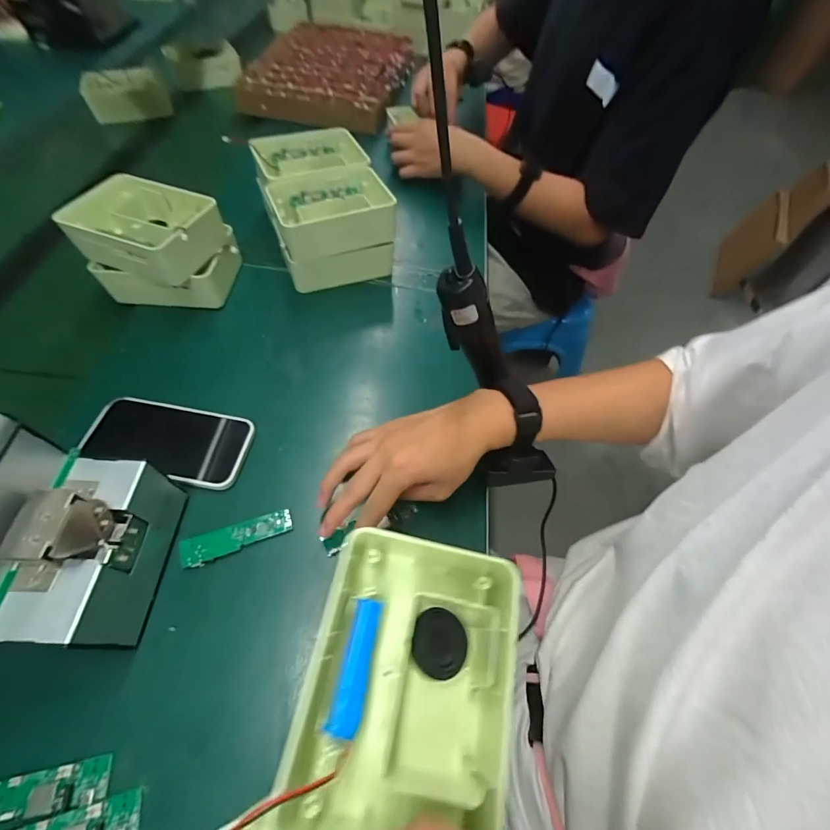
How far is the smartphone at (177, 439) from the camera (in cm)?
38.3
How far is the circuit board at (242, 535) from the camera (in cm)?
34.7
